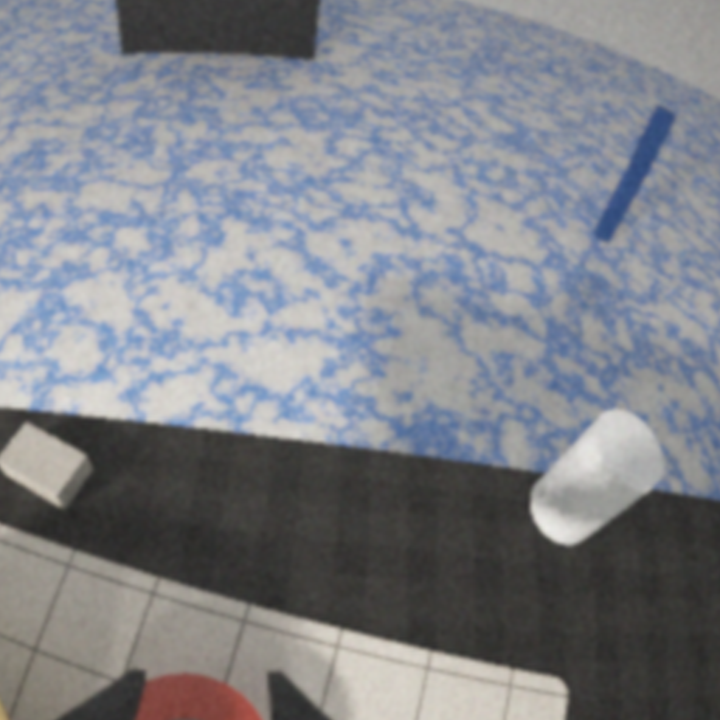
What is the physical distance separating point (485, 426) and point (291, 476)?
96.3 cm

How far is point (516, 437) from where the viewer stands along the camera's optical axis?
1175 mm

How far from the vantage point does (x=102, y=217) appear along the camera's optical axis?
4.571ft

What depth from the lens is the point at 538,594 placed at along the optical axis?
0.25 metres

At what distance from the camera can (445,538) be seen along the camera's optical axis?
10.25 inches

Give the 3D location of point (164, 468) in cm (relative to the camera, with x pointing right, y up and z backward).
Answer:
(-9.4, -5.1, -25.4)

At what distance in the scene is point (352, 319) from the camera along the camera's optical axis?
1292 millimetres

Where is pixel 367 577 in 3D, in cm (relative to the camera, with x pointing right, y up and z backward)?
(0.5, -9.7, -24.0)

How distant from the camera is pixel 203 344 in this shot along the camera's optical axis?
116.8 centimetres

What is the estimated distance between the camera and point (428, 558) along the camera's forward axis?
25.2 cm

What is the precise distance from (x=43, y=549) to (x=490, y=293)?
1355 mm

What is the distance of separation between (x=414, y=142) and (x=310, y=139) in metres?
0.37

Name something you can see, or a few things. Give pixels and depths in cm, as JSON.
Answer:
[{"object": "cylinder", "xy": [597, 476], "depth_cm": 23.2}, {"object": "block", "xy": [46, 465], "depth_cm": 22.6}]

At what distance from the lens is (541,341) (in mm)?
1380

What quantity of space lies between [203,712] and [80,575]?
86 millimetres
